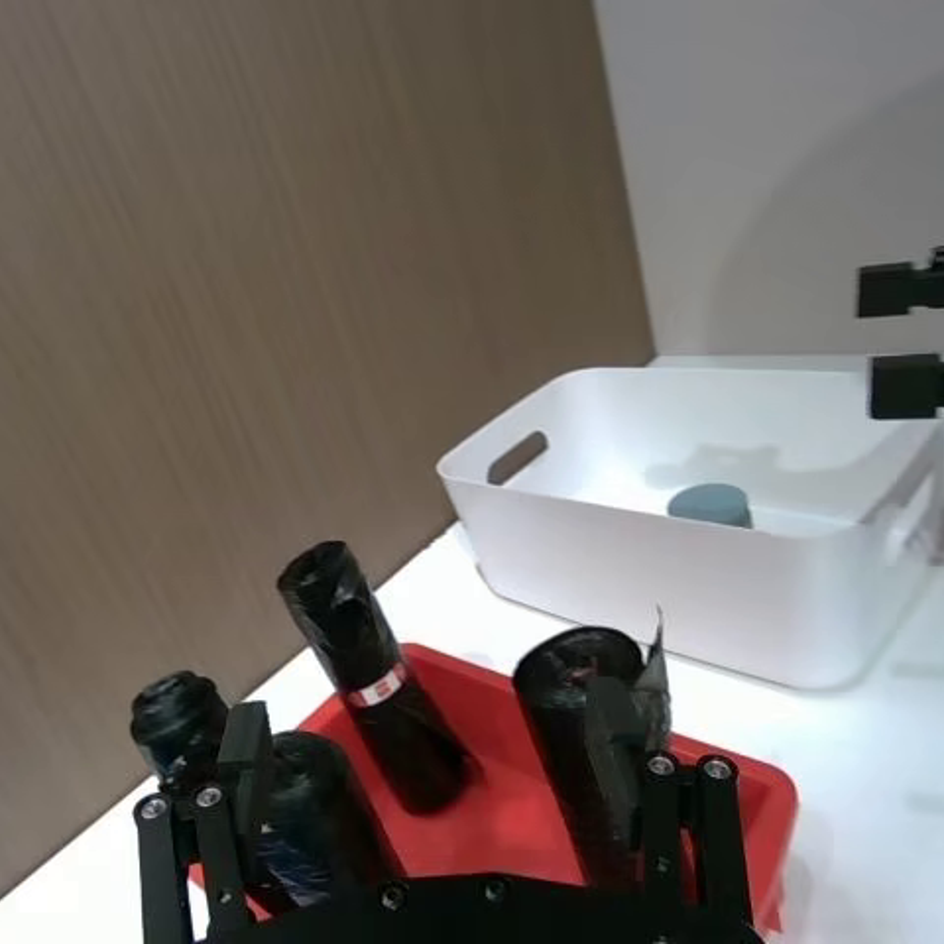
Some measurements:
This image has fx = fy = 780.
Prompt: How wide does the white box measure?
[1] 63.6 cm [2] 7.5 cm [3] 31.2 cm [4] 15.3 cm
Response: [3]

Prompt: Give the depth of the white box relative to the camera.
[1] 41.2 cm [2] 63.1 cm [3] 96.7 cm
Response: [1]

